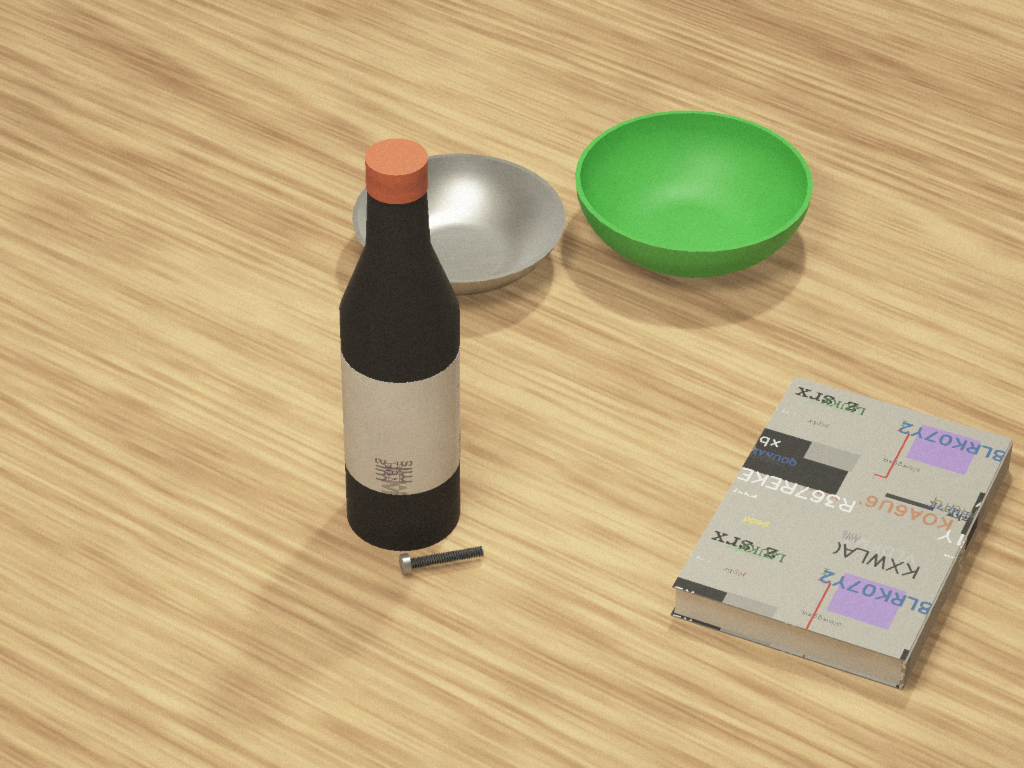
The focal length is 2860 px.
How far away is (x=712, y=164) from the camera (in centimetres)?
172.3

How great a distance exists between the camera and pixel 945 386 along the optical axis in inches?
62.77

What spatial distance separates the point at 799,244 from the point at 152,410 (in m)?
0.398

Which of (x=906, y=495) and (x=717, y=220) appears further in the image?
(x=717, y=220)

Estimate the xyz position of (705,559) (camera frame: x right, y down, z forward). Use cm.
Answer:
(9.8, 8.9, 145.7)

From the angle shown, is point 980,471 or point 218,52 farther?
point 218,52

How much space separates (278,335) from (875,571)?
1.247 feet

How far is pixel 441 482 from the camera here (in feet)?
4.820

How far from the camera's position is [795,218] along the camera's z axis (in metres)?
1.638

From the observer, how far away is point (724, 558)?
1.457 metres

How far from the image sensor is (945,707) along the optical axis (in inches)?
55.47

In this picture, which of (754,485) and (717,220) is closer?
(754,485)

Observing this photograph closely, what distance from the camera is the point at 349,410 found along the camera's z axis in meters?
1.445

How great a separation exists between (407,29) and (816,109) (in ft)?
0.896

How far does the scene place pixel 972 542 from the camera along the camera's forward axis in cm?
149.6

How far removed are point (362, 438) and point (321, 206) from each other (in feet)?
0.990

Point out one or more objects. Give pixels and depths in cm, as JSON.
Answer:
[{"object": "bowl", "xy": [693, 191], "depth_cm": 172.1}]

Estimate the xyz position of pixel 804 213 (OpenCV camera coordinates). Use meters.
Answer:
(0.168, -0.098, 1.646)
